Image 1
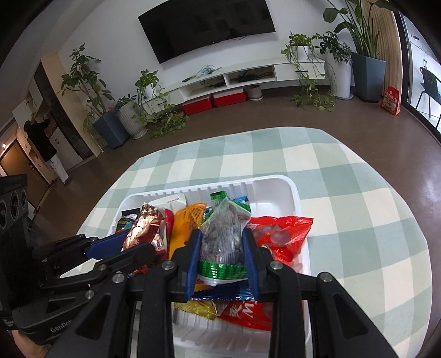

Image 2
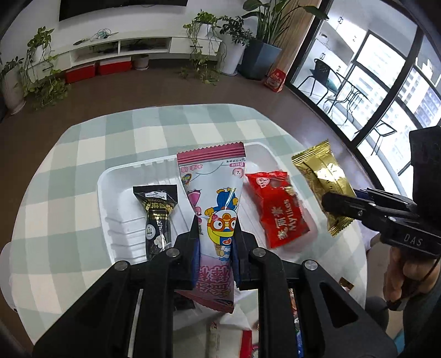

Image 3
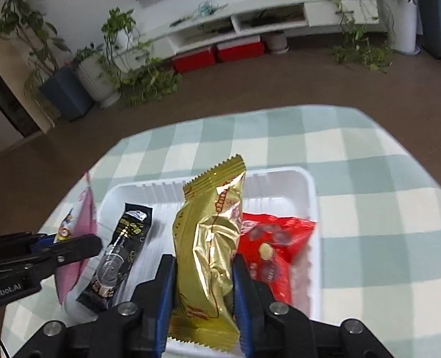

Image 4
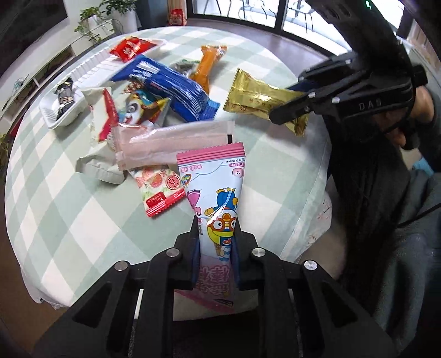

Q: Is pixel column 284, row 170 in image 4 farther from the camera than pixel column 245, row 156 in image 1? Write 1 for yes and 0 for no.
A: 0
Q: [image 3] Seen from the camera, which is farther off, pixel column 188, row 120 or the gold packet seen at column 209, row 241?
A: pixel column 188, row 120
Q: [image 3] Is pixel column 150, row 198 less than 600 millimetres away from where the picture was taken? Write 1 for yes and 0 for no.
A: 1
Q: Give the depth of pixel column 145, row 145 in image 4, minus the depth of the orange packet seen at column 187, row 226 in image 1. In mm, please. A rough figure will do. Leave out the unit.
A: -41
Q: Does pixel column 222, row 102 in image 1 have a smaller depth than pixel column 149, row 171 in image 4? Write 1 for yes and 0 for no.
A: 0
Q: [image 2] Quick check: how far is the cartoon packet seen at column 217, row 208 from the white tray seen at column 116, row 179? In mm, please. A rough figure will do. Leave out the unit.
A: 166
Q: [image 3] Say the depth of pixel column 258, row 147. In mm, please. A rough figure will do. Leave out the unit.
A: 344
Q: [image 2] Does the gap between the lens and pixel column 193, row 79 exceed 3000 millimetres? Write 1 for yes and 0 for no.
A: 0
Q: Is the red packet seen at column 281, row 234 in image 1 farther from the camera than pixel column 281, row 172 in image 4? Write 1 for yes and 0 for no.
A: 0
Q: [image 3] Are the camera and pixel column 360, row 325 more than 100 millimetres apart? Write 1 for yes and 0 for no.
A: 0
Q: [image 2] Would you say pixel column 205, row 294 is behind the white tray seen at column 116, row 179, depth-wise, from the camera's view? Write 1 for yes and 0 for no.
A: 0
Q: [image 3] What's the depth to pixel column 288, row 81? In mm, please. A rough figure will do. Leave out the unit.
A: 1399
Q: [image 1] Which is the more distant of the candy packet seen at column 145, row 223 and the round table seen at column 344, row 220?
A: round table
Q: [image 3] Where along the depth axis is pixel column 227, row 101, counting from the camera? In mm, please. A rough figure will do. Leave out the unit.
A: 1445
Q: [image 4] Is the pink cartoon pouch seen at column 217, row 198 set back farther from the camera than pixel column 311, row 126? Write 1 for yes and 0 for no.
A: 0
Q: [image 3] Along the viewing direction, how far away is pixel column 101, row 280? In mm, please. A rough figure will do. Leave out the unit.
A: 238
